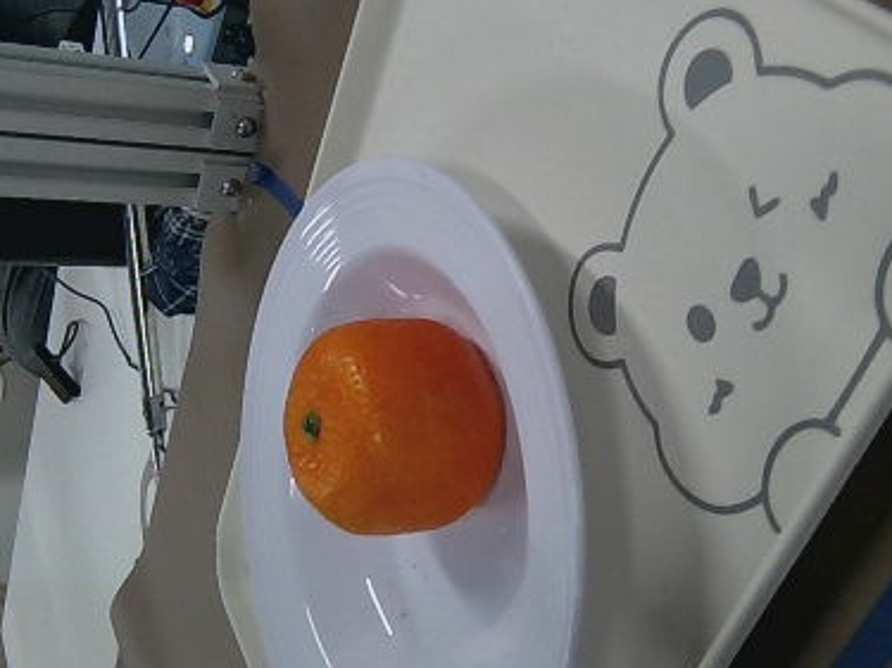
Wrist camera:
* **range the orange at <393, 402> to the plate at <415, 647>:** 11.6 centimeters
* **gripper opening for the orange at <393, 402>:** 7.1 centimeters
